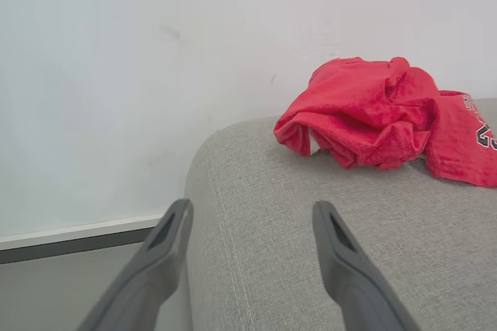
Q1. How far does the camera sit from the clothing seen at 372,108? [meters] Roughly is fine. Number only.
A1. 0.27

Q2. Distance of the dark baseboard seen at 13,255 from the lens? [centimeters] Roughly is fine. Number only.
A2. 63

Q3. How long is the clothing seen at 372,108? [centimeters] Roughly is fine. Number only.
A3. 19

